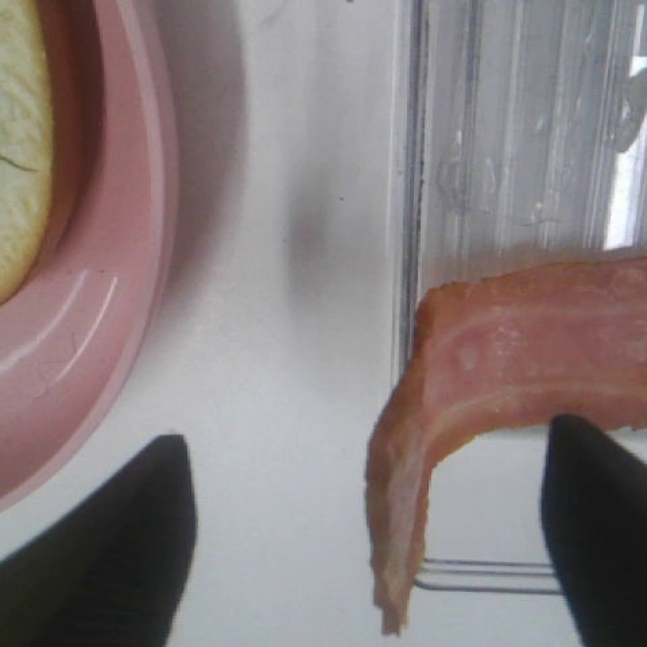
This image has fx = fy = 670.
Operator: If the camera image were accidentally flipped horizontally twice, which side of the gripper would the bread slice @ (3, 243) be on, left or right?
Robot: Left
Operator: If I add a logo on one half, which half makes it overlap the plate @ (24, 376), right or left?
Robot: Left
Operator: Suppose you trimmed away the right half of the picture. Would most of the bread slice @ (3, 243) remain?
Robot: Yes
